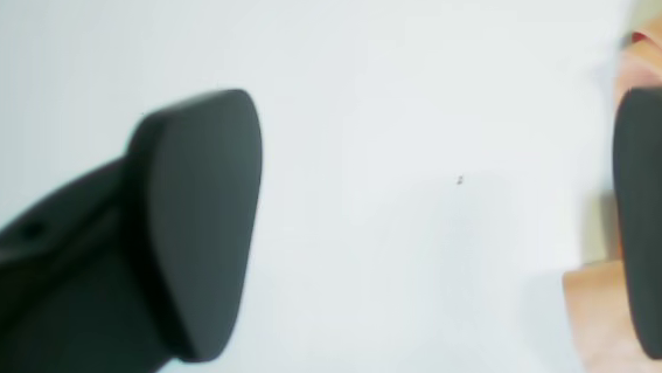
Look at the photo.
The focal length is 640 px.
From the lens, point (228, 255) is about 104 mm away.
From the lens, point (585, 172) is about 177 mm away.
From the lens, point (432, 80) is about 208 mm away.
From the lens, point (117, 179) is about 87 mm away.
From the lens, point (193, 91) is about 280 mm away.
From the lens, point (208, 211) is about 97 mm away.
